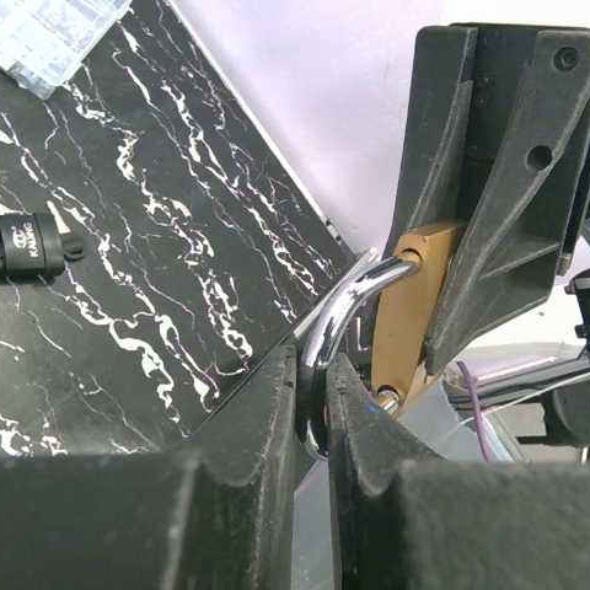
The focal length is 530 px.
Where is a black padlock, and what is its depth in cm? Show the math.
Position in the image: (23, 236)
Edges: (10, 214), (13, 278)
Apparent size = √((13 - 10)² + (278 - 214)²) = 64 px
Real size ≈ 5.5 cm
Depth = focal length × real size / apparent size = 530 × 5.5 / 64 = 45.5 cm
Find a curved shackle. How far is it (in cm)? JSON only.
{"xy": [392, 269], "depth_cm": 16.7}
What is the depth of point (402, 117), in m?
0.723
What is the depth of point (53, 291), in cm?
48.3
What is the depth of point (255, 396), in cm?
10.5
